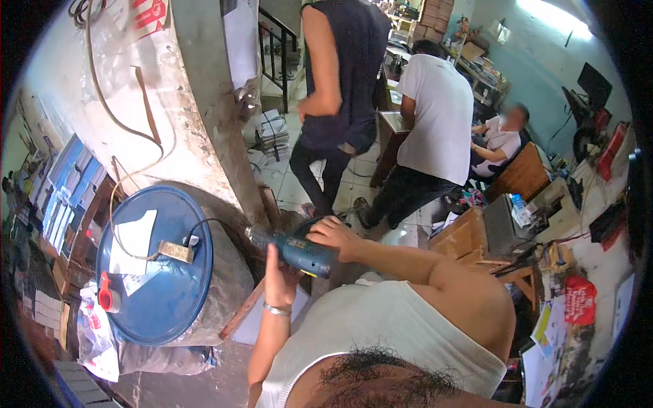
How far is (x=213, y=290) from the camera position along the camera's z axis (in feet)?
1.677

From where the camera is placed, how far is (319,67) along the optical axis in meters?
0.465

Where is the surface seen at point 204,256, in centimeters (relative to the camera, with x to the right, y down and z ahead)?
(-34.4, 15.3, 54.0)

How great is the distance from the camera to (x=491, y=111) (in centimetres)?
153.3

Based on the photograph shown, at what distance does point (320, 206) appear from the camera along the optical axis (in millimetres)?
1233

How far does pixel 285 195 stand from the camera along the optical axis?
5.353 ft

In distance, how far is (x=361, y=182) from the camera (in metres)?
1.688

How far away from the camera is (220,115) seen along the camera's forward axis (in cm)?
46.3

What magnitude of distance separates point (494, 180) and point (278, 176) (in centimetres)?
168.2

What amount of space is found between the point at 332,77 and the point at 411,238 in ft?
4.312

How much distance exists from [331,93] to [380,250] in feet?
1.399

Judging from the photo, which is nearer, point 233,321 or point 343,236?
point 343,236

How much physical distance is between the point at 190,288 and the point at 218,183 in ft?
1.134

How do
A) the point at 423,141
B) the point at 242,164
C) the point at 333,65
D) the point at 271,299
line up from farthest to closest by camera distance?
the point at 423,141, the point at 242,164, the point at 333,65, the point at 271,299

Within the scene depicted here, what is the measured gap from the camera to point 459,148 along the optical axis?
0.734 m

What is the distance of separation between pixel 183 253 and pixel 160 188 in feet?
1.090

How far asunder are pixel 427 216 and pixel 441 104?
1.078m

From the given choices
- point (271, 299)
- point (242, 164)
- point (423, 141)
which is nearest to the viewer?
point (271, 299)

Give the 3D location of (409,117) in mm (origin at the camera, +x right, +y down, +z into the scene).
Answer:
(446, -438, 926)

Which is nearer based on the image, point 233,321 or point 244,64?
point 244,64

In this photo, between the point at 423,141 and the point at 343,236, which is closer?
the point at 343,236

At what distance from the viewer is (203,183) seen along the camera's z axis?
65.2 cm

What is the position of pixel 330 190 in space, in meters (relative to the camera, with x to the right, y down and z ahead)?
(0.054, -0.082, 1.192)
